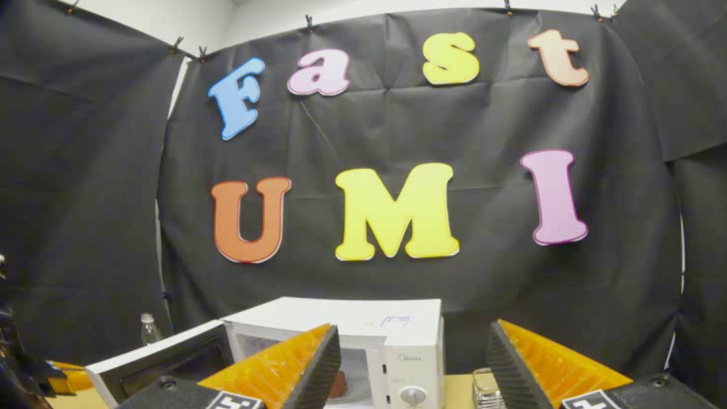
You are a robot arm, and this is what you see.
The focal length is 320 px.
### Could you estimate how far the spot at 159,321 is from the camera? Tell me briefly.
The range from the camera to the spot at 159,321 is 87.9 centimetres.

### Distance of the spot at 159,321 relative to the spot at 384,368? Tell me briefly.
Straight-line distance, the spot at 384,368 to the spot at 159,321: 87.7 centimetres.

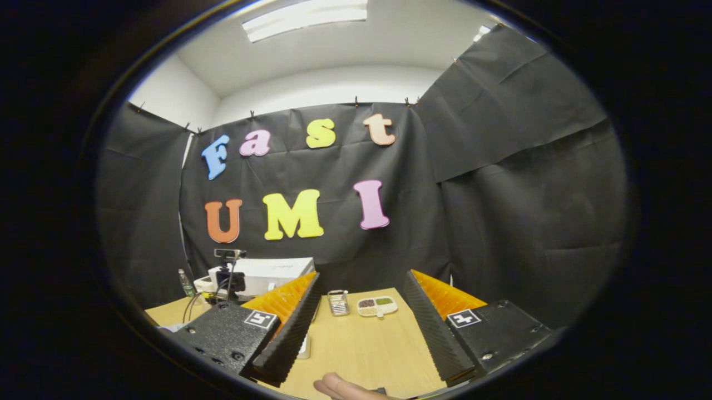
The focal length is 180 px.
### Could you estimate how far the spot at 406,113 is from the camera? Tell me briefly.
The range from the camera to the spot at 406,113 is 117.8 centimetres.

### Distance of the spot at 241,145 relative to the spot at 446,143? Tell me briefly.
Straight-line distance, the spot at 446,143 to the spot at 241,145: 135.1 centimetres.

